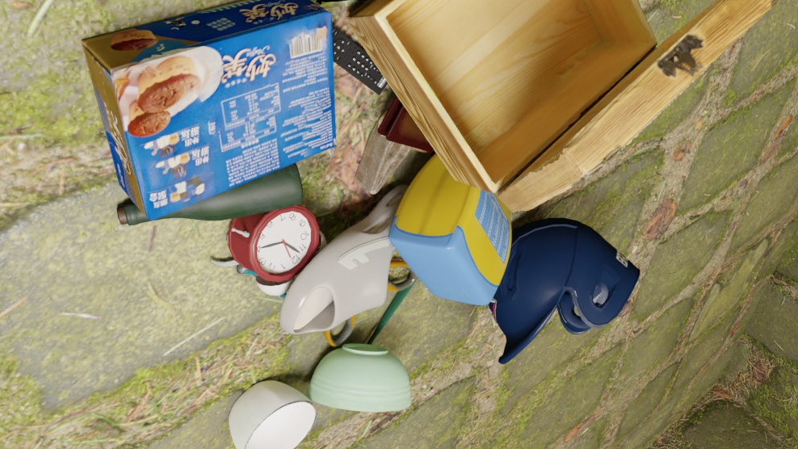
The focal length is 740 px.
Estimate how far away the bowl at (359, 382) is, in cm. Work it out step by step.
Edge pixels: (309, 382), (409, 381)
Actual size across the view ≈ 14.4 cm
Size in the image = √((409 - 309)² + (382 - 381)²) = 100 px
Distance from the camera = focal length · actual size / size in the image = 740 · 14.4 / 100 = 106.6 cm
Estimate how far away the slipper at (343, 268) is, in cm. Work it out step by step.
Edge pixels: (406, 186), (284, 330)
Actual size across the view ≈ 23.4 cm
Size in the image = √((406 - 284)² + (330 - 186)²) = 189 px
Distance from the camera = focal length · actual size / size in the image = 740 · 23.4 / 189 = 91.6 cm
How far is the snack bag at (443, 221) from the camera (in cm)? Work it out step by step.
Edge pixels: (399, 202), (504, 273)
Actual size across the view ≈ 16.3 cm
Size in the image = √((504 - 399)² + (273 - 202)²) = 127 px
Distance from the camera = focal length · actual size / size in the image = 740 · 16.3 / 127 = 95.0 cm
